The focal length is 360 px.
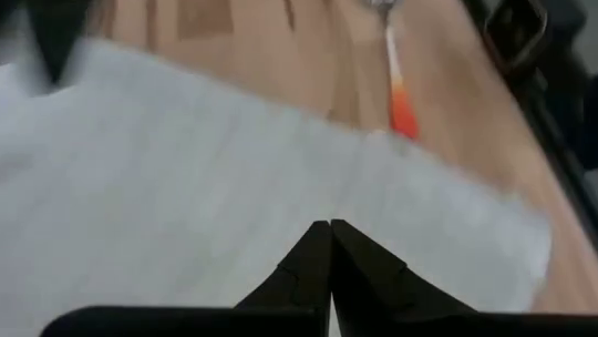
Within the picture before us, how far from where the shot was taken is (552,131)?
0.24m

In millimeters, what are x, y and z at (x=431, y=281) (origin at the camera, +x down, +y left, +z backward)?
(63, -74, -202)

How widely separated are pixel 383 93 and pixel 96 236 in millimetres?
212

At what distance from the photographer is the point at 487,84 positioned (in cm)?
26.1

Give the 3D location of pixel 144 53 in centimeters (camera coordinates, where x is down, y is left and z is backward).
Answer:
(-8.9, 12.0, -27.5)

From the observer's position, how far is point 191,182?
228 millimetres

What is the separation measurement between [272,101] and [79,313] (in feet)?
0.76

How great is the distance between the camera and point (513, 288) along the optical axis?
200mm

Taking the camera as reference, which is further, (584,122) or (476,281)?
(584,122)

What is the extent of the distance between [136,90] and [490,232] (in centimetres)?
25.5

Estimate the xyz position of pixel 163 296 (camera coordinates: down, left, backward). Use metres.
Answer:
(0.072, 0.076, -0.197)

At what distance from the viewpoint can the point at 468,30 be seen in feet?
0.93

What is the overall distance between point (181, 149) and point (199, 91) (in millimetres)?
48

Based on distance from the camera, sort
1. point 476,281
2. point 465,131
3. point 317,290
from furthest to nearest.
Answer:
1. point 465,131
2. point 476,281
3. point 317,290

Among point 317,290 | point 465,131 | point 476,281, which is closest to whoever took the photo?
point 317,290

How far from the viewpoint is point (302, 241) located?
0.09 metres

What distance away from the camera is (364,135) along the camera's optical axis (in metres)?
0.24

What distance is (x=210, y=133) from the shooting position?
24.3 cm

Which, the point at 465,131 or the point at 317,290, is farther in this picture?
the point at 465,131

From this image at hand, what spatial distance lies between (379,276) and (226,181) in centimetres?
17.1

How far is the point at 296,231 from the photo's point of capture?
0.21m

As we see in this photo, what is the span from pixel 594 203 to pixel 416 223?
10.9cm
